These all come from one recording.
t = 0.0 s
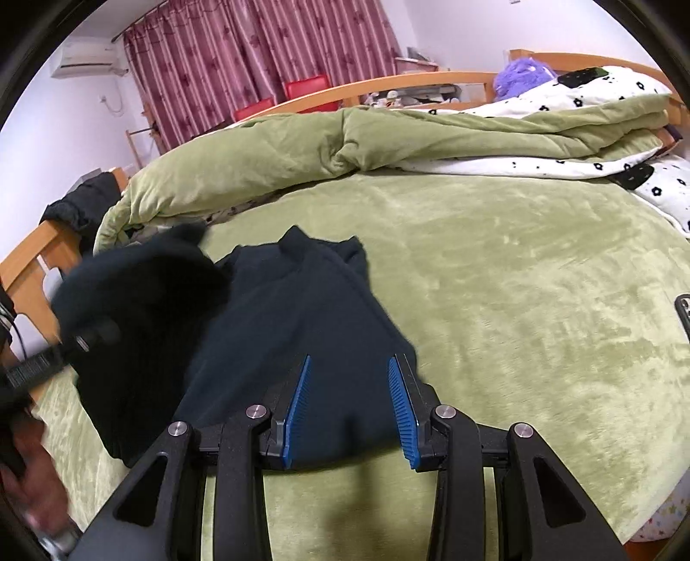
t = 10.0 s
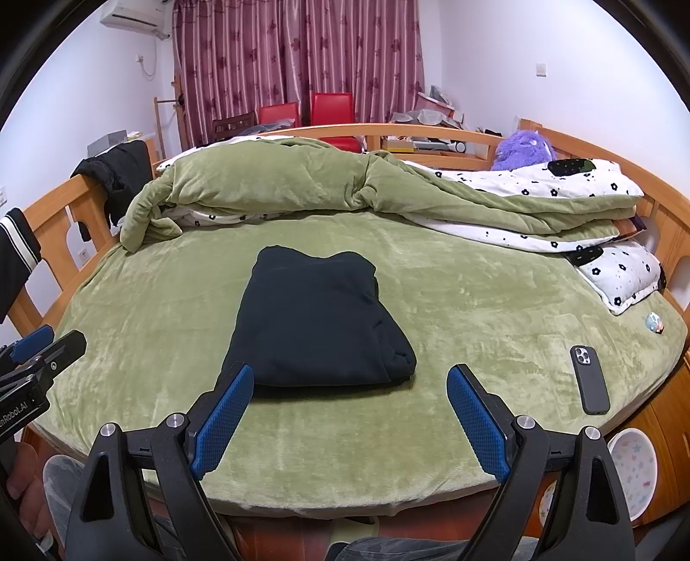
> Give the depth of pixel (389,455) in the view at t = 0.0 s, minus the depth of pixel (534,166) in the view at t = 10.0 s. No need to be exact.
-59 cm
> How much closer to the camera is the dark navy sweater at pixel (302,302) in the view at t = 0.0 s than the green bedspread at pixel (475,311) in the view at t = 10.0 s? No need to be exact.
21 cm
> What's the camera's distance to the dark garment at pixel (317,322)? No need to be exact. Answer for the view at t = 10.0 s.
39 cm
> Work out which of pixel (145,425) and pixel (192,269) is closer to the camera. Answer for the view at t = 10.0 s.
Pixel (145,425)
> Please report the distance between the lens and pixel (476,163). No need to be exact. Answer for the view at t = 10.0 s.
122 cm
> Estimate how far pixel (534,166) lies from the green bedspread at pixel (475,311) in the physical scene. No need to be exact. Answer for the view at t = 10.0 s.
74 cm
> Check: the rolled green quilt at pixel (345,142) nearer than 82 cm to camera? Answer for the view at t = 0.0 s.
Yep
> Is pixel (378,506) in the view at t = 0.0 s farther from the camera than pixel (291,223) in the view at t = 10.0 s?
Nope
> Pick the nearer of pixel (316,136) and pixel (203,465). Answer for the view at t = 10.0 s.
Pixel (203,465)
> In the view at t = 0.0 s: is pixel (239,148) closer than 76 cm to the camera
Yep
